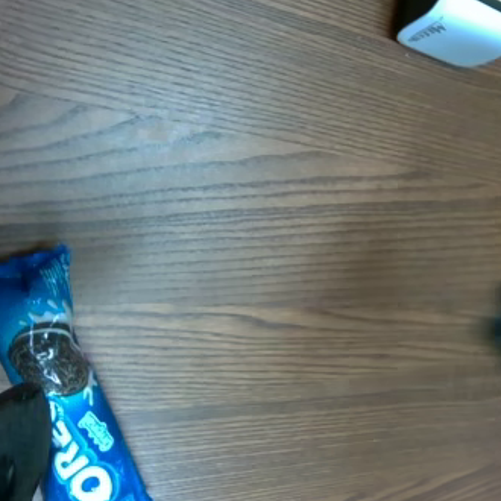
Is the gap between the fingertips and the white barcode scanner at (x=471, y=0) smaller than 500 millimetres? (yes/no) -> Yes.
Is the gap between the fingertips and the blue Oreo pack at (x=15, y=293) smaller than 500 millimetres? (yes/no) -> Yes.
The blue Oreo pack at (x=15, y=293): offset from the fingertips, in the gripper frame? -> 152 millimetres to the left, then 69 millimetres down, then 149 millimetres forward.
